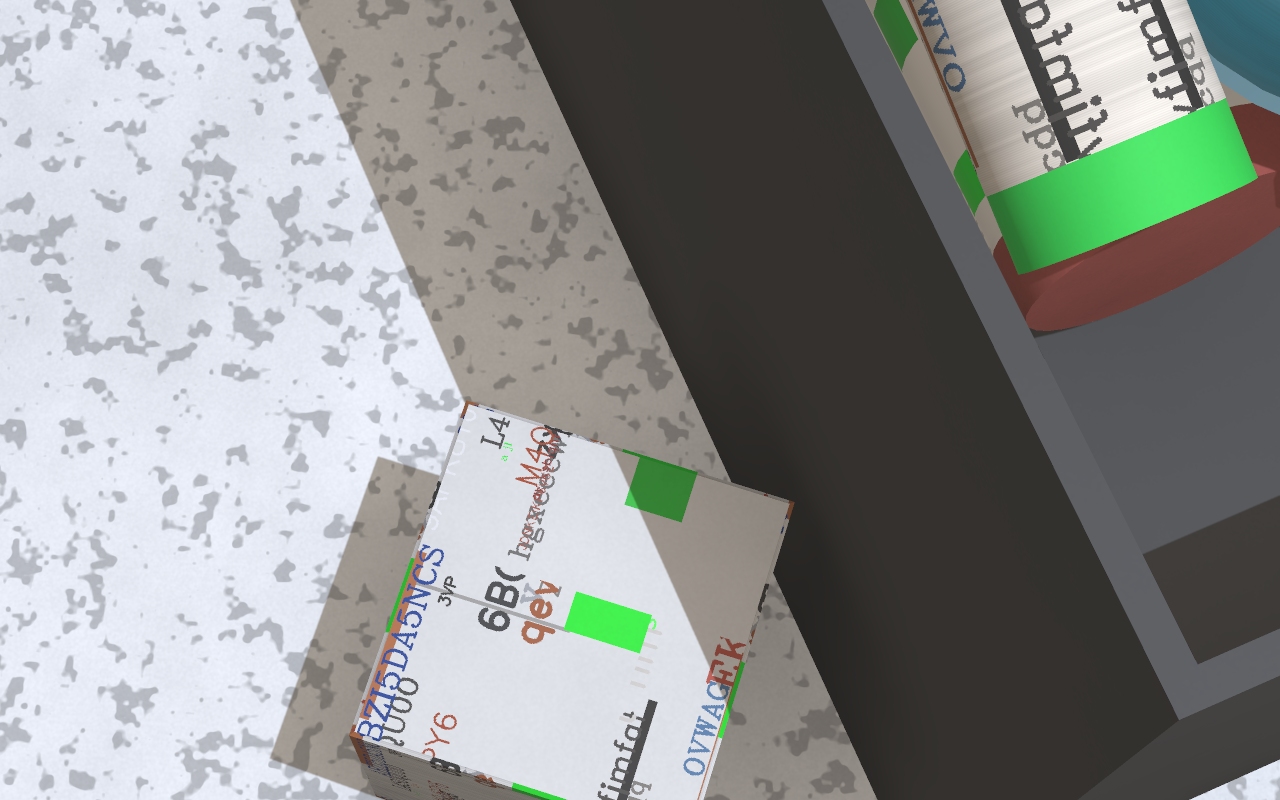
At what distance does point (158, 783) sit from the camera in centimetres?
52.9

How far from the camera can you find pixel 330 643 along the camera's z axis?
538 millimetres

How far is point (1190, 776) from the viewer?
450 millimetres

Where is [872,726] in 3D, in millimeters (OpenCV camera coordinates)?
(45, 63, 506)

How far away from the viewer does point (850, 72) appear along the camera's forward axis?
0.342 metres

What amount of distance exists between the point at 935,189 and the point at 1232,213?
204 millimetres

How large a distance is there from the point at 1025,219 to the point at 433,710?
134mm

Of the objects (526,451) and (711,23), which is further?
(526,451)

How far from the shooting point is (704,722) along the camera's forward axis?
0.462m

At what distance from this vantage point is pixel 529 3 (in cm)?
55.9

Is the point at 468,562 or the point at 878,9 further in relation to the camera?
the point at 878,9

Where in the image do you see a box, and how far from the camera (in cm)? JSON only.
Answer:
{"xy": [566, 623], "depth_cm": 46.6}

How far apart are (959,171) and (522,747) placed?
6.11 inches

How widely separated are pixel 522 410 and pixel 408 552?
0.039 metres

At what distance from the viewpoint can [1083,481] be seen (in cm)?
32.4

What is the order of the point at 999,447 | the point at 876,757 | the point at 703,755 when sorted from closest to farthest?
the point at 999,447, the point at 703,755, the point at 876,757

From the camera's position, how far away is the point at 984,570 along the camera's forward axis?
37.7 centimetres

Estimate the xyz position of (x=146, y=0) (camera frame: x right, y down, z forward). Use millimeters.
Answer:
(-108, -88, 579)
